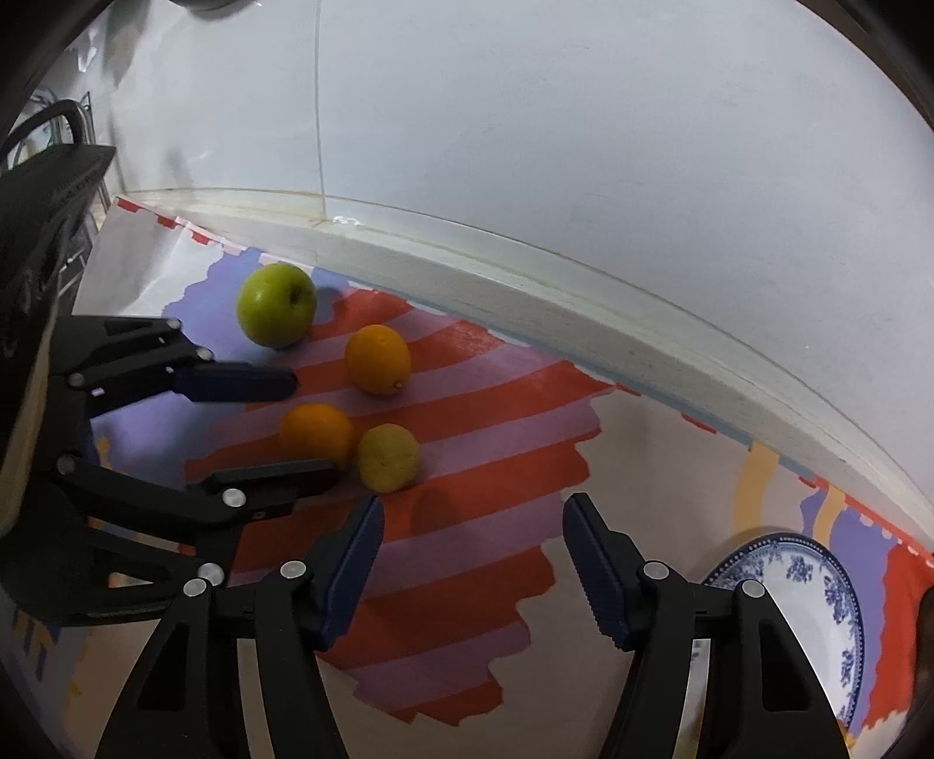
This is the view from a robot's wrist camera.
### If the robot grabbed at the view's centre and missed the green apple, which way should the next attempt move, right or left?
left

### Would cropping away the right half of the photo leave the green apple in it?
yes

